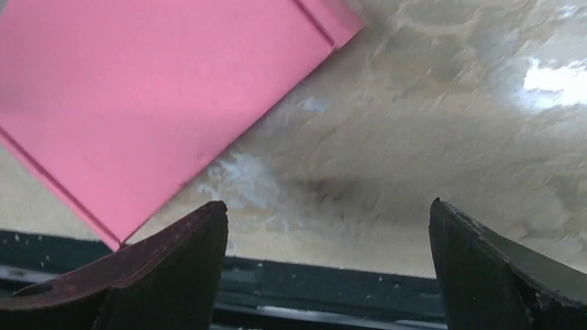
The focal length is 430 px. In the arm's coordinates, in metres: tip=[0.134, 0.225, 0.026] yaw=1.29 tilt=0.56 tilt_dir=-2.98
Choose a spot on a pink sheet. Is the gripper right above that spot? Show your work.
Pink sheet: pixel (166, 11)
Going straight down, the gripper lands at: (340, 187)
Gap right in the image ~ -0.047 m
Gap up in the image ~ 0.065 m
Image right, in the arm's axes = (cos(yaw), sin(yaw)) = (cos(1.29), sin(1.29)) = (0.277, 0.961)
Image up, in the arm's axes = (-sin(yaw), cos(yaw)) = (-0.961, 0.277)
Move = gap right * image right + gap up * image up = -0.047 * (0.277, 0.961) + 0.065 * (-0.961, 0.277) = (-0.075, -0.027) m
Target = tip + move = (0.134, 0.225) + (-0.075, -0.027) = (0.059, 0.198) m
Distance to move = sqrt((-0.075)**2 + (-0.027)**2) = 0.080 m
Lined up (within 0.02 m)? 0.080 >= 0.02, so no
